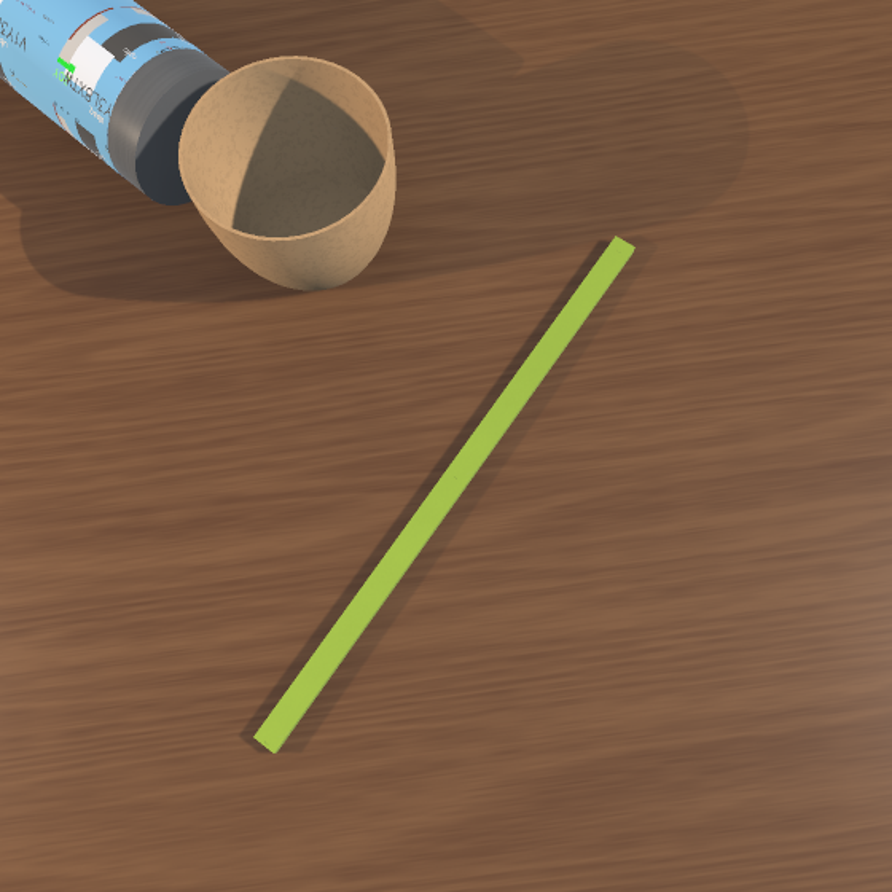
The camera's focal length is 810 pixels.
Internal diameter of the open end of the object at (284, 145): 2.8 inches
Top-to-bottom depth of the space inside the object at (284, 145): 2.1 inches
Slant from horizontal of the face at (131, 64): 2°
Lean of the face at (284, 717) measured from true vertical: 89°
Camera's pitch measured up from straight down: 16°
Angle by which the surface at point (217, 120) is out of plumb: 2°
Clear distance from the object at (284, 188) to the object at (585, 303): 2.8 inches
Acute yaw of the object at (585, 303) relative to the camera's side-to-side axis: 55°
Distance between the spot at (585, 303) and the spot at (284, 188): 5.3 inches
